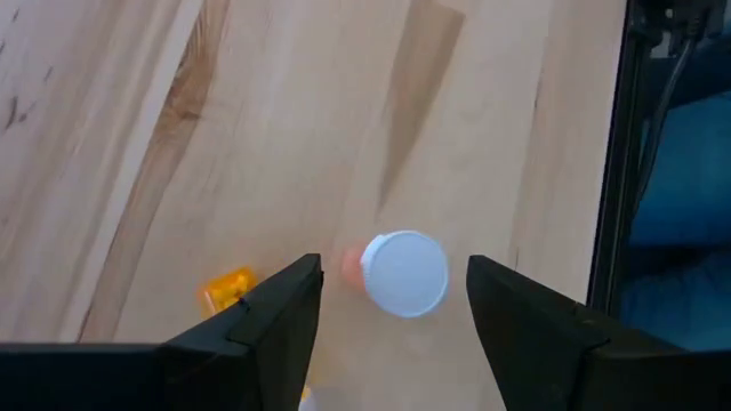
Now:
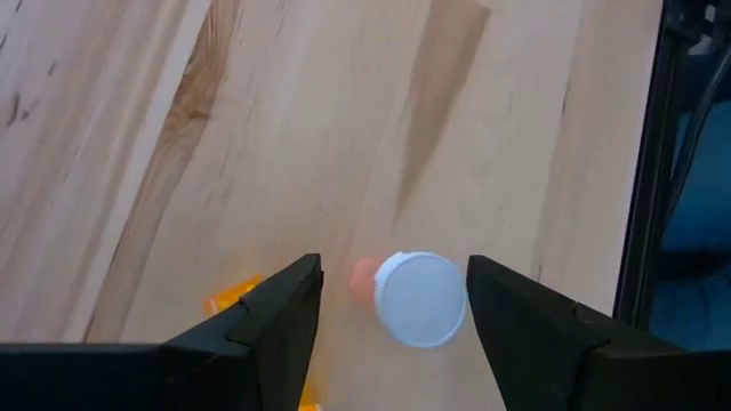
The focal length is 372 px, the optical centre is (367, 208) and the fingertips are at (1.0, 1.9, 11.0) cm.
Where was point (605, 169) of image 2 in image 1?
[576, 167]
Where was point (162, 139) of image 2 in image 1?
[155, 138]
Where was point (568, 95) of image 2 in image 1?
[539, 95]
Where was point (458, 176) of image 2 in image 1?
[437, 172]
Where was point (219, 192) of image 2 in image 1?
[210, 188]
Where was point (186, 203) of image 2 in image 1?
[178, 199]
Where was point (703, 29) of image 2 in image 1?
[663, 28]
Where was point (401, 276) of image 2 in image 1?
[387, 251]
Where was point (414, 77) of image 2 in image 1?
[393, 78]
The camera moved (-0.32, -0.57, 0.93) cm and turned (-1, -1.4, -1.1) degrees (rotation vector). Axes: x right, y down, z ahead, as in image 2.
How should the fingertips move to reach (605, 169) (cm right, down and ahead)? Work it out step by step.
Same point in image 1: (576, 167)
Lens distortion: small
Without the rotation = (576, 167) rotated by (1, 1.4, 1.1) degrees = (589, 164)
Shift in x = 589 - 605 = -16 px
Pixels from centre = 589 - 367 = 222 px
Depth = (focal length * move right - pixels from centre * move ahead) / shift = (372 * (-0.32) - 222 * 0.93) / (-16) = (-119.04 - 206.46) / (-16) = -325.5 / (-16) = 20.3 cm
Right of the camera: about 13.2 cm
Down from the camera: about -2.2 cm
Offset = (right, down, depth) - fingertips = (13.2, -2.2, 20.3) - (1.0, 1.9, 11.0) = (12.2, -4.1, 9.3) cm
Between the fingers? no
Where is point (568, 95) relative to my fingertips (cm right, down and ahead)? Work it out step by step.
Same point in image 1: (539, 95)
Lens distortion: small
Without the rotation = (539, 95) rotated by (1, 1.4, 1.1) degrees = (553, 90)
Shift in x = 553 - 568 = -15 px
Pixels from centre = 553 - 367 = 186 px
Depth = (focal length * move right - pixels from centre * move ahead) / shift = (372 * (-0.32) - 186 * 0.93) / (-15) = (-119.04 - 172.98) / (-15) = -292.02 / (-15) = 19.5 cm
Right of the camera = (x - centre x) * depth / focal length = (568 - 367) * 19.5 / 372 = 10.5 cm
Down from the camera = (y - centre y) * depth / focal length = (95 - 208) * 19.5 / 372 = -5.9 cm
Offset = (right, down, depth) - fingertips = (10.5, -5.9, 19.5) - (1.0, 1.9, 11.0) = (9.5, -7.8, 8.5) cm
Between the fingers? no
